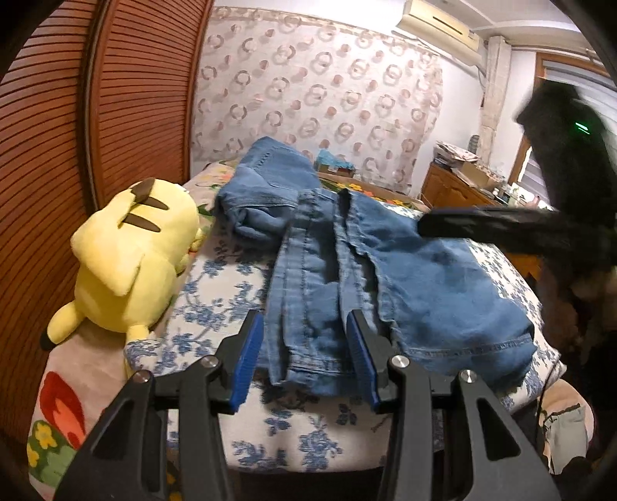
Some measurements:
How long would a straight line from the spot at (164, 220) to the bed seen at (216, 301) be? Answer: 0.352 meters
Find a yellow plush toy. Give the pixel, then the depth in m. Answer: (130, 254), 0.338 meters
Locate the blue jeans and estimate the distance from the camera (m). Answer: (347, 262), 0.211 meters
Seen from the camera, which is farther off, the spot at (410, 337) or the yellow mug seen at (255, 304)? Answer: The camera can't see the yellow mug from here.
